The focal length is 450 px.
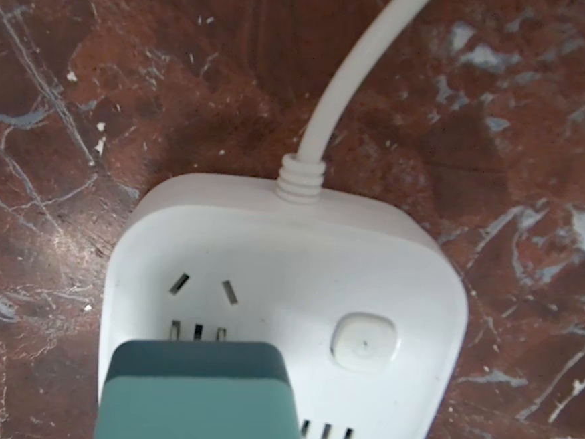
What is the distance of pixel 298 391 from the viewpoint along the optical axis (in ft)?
0.434

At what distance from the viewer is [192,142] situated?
0.438 feet

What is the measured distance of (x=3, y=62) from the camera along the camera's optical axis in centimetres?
11.8

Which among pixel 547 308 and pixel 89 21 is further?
pixel 547 308

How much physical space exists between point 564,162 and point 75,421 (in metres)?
0.187

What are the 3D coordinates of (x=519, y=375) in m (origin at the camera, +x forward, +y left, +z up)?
(0.175, -0.074, -0.050)

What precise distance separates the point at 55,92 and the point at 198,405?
0.094m

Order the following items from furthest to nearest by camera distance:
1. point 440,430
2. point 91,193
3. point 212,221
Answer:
point 440,430, point 91,193, point 212,221

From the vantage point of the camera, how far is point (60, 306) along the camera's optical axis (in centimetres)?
14.8

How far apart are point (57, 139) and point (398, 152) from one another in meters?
0.103

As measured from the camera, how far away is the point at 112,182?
0.135 metres

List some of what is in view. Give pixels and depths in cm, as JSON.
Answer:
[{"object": "white power strip", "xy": [364, 269], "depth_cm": 12.1}, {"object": "teal plug", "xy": [194, 436], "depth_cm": 8.1}]

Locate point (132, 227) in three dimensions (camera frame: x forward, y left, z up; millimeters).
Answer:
(112, 42, -2)

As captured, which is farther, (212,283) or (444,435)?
(444,435)

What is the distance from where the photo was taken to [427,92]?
136mm

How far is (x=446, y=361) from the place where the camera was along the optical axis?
134mm

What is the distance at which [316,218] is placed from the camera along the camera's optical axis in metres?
0.119

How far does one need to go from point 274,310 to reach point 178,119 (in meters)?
0.059
